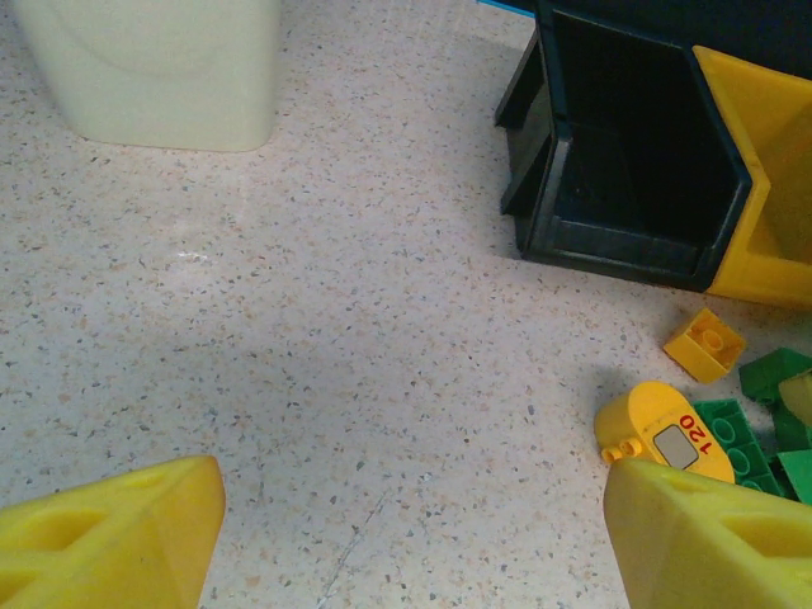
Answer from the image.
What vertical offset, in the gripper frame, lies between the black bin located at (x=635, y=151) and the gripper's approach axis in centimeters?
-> 0.6cm up
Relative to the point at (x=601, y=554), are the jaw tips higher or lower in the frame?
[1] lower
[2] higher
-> 2
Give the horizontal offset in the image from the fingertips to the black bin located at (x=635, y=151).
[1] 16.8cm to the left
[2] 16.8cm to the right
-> 2
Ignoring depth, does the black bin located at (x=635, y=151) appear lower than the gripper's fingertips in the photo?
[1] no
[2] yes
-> 1
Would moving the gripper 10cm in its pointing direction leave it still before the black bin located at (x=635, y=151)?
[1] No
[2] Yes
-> 2
